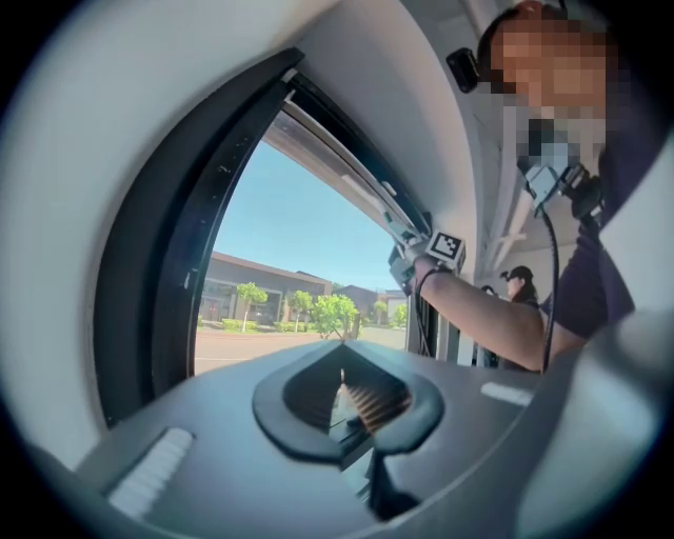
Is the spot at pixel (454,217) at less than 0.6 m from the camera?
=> Nope
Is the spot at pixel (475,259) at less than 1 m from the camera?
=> Nope
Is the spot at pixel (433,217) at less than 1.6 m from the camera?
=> Yep
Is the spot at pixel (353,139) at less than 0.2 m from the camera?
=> Nope
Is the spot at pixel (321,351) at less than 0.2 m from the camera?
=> Yep
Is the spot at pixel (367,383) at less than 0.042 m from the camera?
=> Nope
